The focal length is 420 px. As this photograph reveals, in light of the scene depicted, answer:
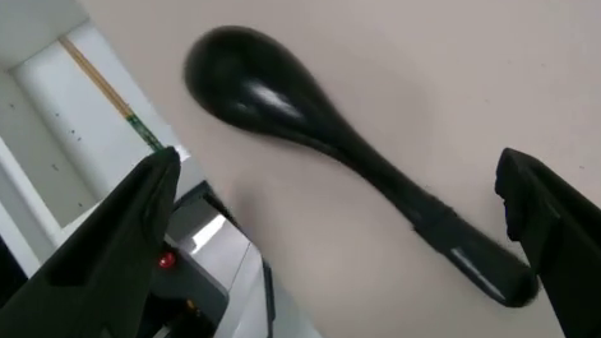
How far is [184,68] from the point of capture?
0.589 feet

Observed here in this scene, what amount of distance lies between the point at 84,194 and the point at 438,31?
0.543 metres

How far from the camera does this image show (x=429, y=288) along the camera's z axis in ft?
0.558

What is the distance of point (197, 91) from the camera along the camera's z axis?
170 millimetres

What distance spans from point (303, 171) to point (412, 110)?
56 mm

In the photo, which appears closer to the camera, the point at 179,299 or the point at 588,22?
the point at 588,22

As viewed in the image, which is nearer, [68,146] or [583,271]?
[583,271]

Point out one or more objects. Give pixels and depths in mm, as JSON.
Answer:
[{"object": "spoon", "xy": [352, 160], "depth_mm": 155}]

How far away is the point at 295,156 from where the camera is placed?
17.8cm

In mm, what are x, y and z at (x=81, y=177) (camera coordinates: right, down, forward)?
(-317, 13, 601)

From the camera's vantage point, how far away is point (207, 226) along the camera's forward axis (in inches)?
28.80

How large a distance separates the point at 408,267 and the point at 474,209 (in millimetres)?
38

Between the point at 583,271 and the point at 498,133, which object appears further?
the point at 498,133

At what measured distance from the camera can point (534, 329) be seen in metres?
0.168

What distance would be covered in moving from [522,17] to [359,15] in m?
0.077

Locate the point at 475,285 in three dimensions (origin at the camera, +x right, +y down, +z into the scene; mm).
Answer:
(73, 49, 171)

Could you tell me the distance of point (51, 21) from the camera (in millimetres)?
594

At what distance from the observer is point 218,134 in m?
0.179
